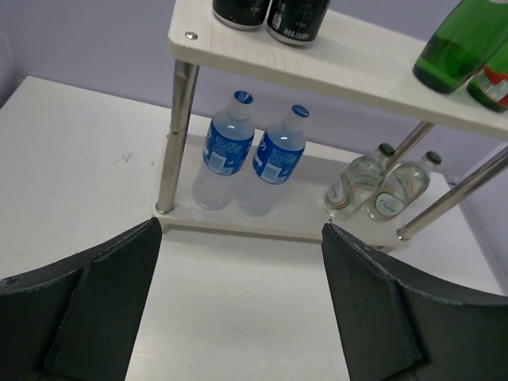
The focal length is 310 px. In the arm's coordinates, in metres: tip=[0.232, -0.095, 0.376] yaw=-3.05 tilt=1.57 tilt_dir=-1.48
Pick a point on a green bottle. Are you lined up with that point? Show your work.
Green bottle: at (473, 31)
Going straight down, the gripper lands at: (161, 366)
Gap right in the picture ≈ 0.229 m
Gap up in the picture ≈ 0.262 m
Picture right, in the arm's axes = (cos(yaw), sin(yaw)) = (cos(-3.05), sin(-3.05)) = (-0.996, -0.091)
Picture up, in the arm's axes = (-sin(yaw), cos(yaw)) = (0.091, -0.996)
Move = gap right × picture right + gap up × picture up = 0.229 × (-0.996, -0.091) + 0.262 × (0.091, -0.996) = (-0.204, -0.282) m
Target = tip + move = (0.232, -0.095) + (-0.204, -0.282) = (0.028, -0.377) m
Length of the move = √((-0.204)² + (-0.282)²) = 0.348 m
Lined up (within 0.02 m)? 0.348 ≥ 0.02, so no
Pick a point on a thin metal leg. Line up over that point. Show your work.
Thin metal leg: at (186, 71)
Going straight down, the gripper lands at: (161, 366)
Gap right in the picture ≈ -0.049 m, after correcting for the viewing angle (in raw pixels, the point is right of the landing spot)
Gap up in the picture ≈ 0.204 m
Picture right, in the arm's axes = (cos(yaw), sin(yaw)) = (cos(-3.05), sin(-3.05)) = (-0.996, -0.091)
Picture up, in the arm's axes = (-sin(yaw), cos(yaw)) = (0.091, -0.996)
Move = gap right × picture right + gap up × picture up = -0.049 × (-0.996, -0.091) + 0.204 × (0.091, -0.996) = (0.067, -0.199) m
Target = tip + move = (0.232, -0.095) + (0.067, -0.199) = (0.299, -0.294) m
Length of the move = √(0.067² + (-0.199)²) = 0.210 m
Lined up before the move (within 0.02 m)? 0.210 ≥ 0.02, so no
